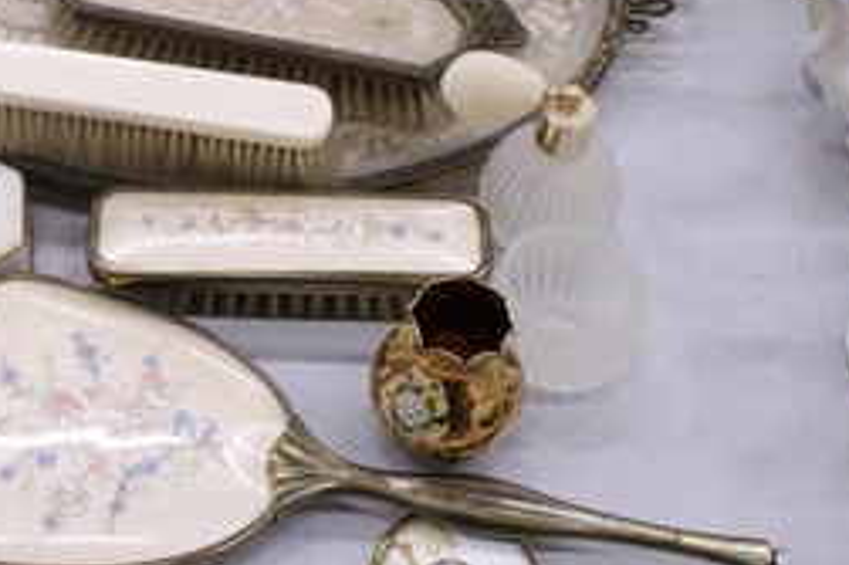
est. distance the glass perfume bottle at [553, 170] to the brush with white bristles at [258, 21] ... 12.2 cm
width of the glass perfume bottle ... 6.3 cm
